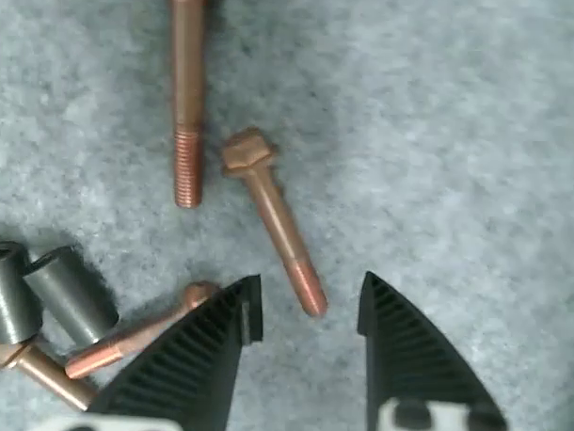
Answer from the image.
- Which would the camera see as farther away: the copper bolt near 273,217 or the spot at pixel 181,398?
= copper bolt near 273,217
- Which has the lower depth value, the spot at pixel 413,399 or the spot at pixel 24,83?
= spot at pixel 413,399
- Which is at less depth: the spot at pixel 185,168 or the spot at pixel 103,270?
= spot at pixel 185,168
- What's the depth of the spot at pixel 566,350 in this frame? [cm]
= 17.9
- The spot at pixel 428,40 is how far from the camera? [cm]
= 13.4
